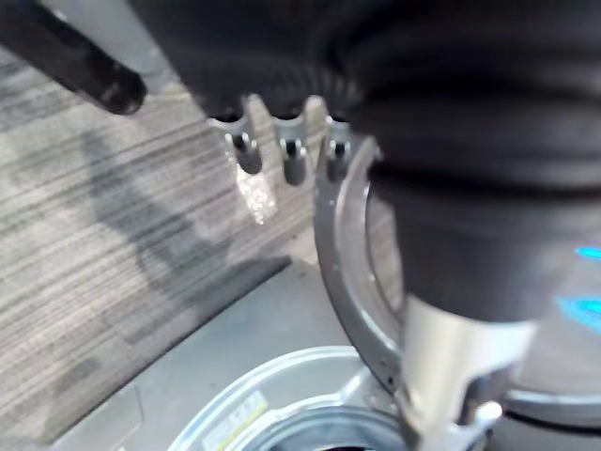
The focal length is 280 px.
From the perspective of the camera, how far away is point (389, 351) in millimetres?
321

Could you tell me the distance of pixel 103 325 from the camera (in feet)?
1.543

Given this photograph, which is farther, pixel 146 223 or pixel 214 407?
pixel 146 223

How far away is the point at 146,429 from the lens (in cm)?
41.4

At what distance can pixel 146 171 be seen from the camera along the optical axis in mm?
447

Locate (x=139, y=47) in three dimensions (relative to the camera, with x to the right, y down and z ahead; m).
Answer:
(-0.079, -0.087, 0.134)

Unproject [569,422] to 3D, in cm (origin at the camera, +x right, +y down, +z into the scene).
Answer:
(20.4, 14.9, 21.6)

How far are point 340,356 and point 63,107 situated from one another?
0.510 m

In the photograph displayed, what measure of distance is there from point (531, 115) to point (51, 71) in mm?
185

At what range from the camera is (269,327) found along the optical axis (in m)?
0.501

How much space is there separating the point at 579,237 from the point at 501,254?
1.0cm

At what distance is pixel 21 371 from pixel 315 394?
0.444 metres

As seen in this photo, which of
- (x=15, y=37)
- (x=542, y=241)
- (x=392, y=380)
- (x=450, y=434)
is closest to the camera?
(x=542, y=241)

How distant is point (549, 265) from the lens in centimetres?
4.7

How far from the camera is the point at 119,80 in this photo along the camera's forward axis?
0.486ft

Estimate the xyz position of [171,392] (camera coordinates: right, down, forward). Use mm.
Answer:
(-218, 257, 452)

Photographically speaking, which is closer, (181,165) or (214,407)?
(214,407)

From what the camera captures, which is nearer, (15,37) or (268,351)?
(15,37)

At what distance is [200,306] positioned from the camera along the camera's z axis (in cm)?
56.6

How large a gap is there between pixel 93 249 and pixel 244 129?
0.434 metres

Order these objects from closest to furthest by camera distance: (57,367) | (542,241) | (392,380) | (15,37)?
(542,241) < (15,37) < (392,380) < (57,367)

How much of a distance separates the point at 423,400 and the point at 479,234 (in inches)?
1.84

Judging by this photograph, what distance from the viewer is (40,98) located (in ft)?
1.161
